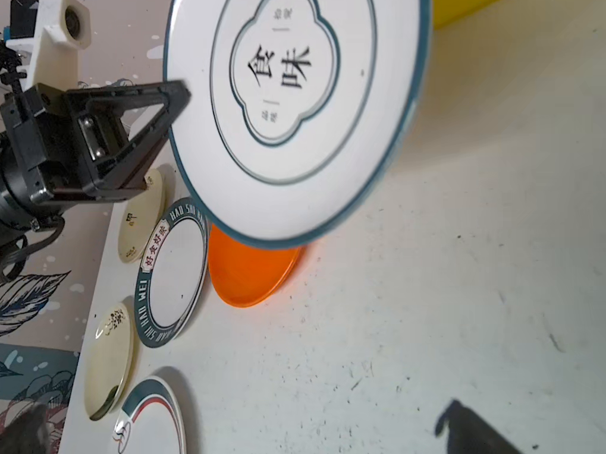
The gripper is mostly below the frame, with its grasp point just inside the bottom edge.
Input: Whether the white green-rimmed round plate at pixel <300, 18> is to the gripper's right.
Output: Yep.
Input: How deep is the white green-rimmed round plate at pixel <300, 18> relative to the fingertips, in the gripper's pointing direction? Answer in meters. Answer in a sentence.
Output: The white green-rimmed round plate at pixel <300, 18> lies ahead of the gripper tips, along the gripper axis, by 0.142 m.
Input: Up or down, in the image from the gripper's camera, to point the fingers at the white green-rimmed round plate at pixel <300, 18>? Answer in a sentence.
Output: For the fingers to point right at the white green-rimmed round plate at pixel <300, 18>, the wrist-cam view says move up.
